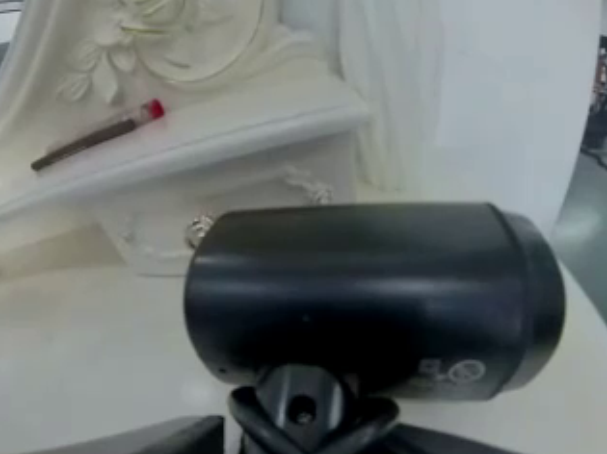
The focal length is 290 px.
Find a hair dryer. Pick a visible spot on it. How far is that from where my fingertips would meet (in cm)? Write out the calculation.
Where the fingertips would meet: pixel (273, 406), depth ≈ 10.7 cm
Hair dryer: pixel (374, 299), depth ≈ 8.2 cm
Ahead = object depth − fingertip depth = 8.2 − 10.7 = -2.5 cm
Right of the fingertips ≈ 3.1 cm
Down from the fingertips ≈ -4.5 cm
Total distance = √(ahead² + right² + down²) = √((-2.5)² + 3.1² + (-4.5)²) = 6.0 cm
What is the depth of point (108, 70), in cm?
20.1
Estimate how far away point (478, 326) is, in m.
0.076
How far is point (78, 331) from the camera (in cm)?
18.6
